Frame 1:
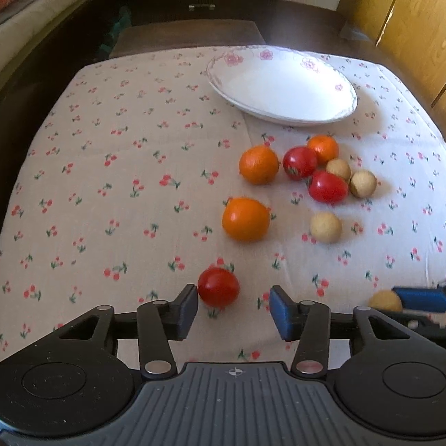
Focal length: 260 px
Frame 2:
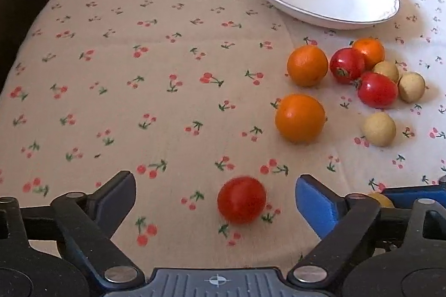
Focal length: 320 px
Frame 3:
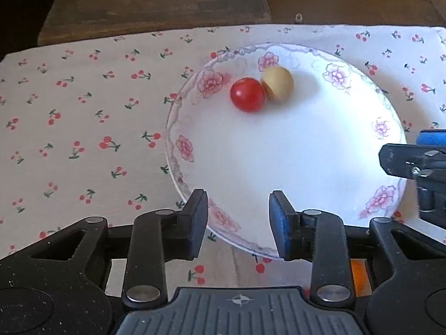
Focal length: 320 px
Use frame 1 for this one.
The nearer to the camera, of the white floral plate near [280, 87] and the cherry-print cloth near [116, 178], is the cherry-print cloth.
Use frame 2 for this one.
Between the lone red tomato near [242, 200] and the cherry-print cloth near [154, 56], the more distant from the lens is the cherry-print cloth.
